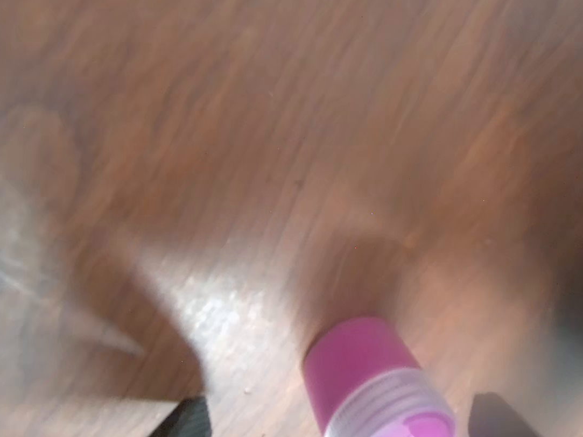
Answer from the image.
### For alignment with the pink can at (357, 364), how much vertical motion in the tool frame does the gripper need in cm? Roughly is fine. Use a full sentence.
The TCP, moving up or down in the tool frame to center on the pink can at (357, 364), needs to go 1 cm up.

